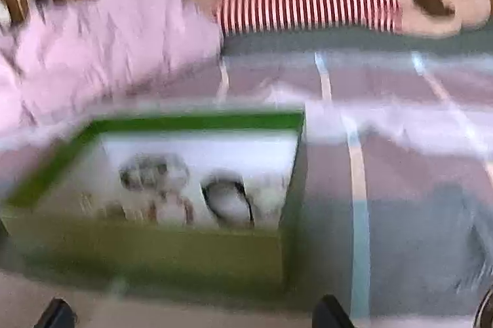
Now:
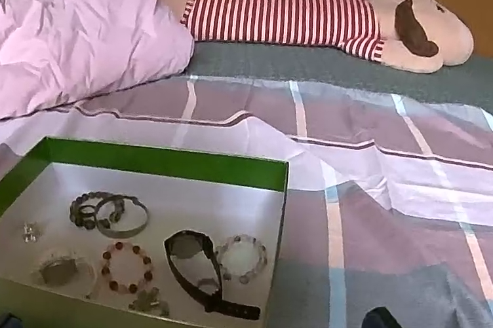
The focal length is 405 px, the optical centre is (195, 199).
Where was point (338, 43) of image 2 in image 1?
[360, 20]
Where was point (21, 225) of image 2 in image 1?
[77, 193]
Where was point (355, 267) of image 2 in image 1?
[377, 197]
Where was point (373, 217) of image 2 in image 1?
[393, 156]
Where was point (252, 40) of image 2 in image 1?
[279, 26]
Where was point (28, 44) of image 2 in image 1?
[70, 50]
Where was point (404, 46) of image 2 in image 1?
[422, 14]
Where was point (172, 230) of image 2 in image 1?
[208, 181]
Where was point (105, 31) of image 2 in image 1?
[139, 32]
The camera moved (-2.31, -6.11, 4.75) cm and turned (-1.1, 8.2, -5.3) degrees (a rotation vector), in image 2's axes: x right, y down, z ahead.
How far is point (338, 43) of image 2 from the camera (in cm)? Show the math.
Same point in image 1: (360, 20)
Lens distortion: too large to triangulate
Depth by eye ~ 95.3 cm
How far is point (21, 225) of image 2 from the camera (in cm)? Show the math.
Same point in image 1: (77, 193)
Lens distortion: too large to triangulate
Depth by eye ~ 41.1 cm
